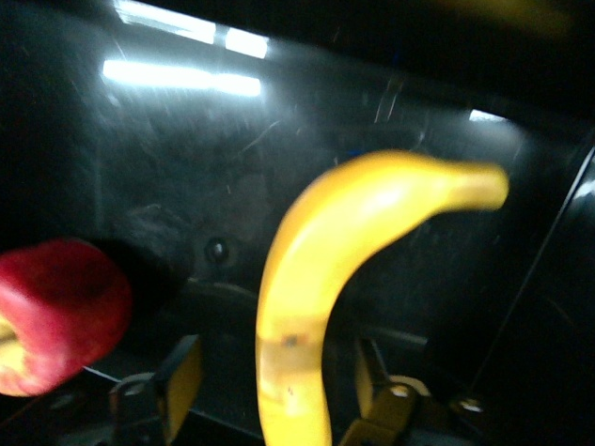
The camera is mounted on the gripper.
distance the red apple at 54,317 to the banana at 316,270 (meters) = 0.113
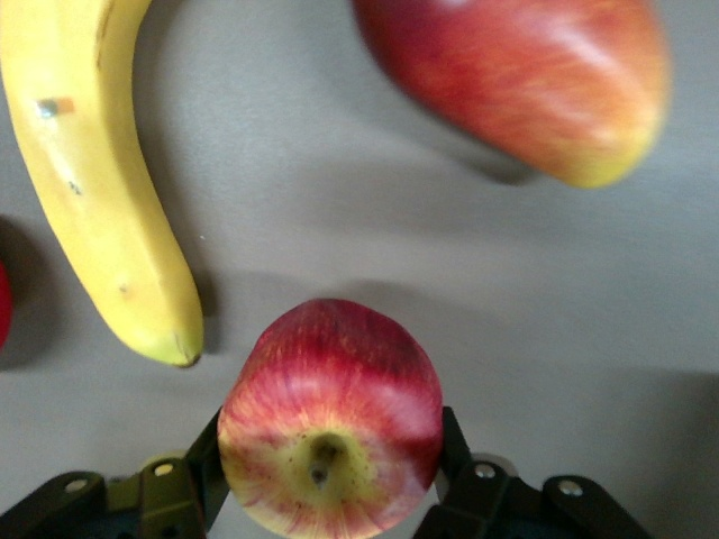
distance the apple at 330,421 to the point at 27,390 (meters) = 0.182
